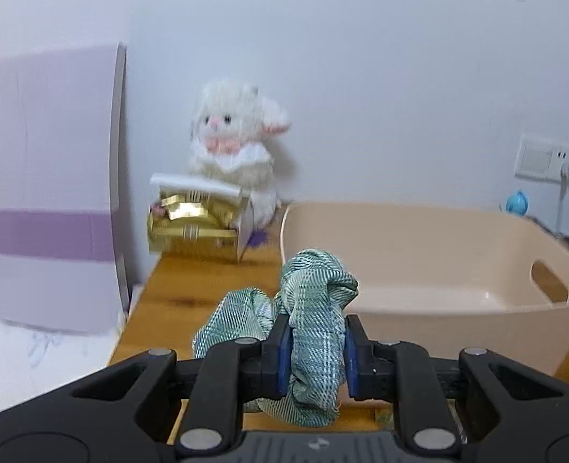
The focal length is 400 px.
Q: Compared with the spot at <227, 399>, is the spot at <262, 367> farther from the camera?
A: yes
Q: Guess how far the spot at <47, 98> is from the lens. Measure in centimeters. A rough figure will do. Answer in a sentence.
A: The distance from the camera to the spot at <47, 98> is 59 centimetres.
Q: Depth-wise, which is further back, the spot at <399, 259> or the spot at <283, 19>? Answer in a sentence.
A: Of the pair the spot at <399, 259> and the spot at <283, 19>, the one farther out is the spot at <283, 19>.
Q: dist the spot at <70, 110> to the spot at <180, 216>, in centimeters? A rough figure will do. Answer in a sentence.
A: The distance of the spot at <70, 110> from the spot at <180, 216> is about 31 centimetres.
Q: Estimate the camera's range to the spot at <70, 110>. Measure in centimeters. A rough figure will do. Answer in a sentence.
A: From the lens, the spot at <70, 110> is about 60 centimetres away.
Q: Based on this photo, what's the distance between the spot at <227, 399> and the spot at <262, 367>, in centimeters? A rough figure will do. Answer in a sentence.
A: In the real scene, the spot at <227, 399> and the spot at <262, 367> are separated by 3 centimetres, point to point.
